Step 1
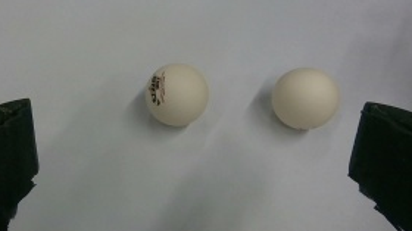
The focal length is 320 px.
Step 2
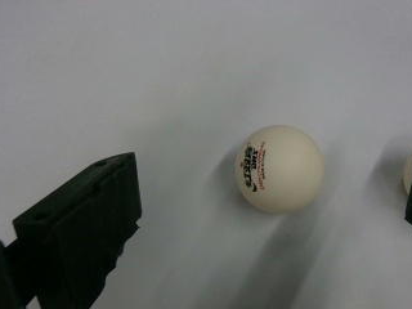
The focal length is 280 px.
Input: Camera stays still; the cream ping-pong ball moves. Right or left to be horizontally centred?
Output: left
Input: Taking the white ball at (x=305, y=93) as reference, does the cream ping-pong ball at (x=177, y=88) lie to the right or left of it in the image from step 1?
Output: left
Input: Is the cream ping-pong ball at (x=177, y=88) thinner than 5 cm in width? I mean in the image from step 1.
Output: yes
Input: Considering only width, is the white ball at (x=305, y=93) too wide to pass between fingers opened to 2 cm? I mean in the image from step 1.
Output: yes
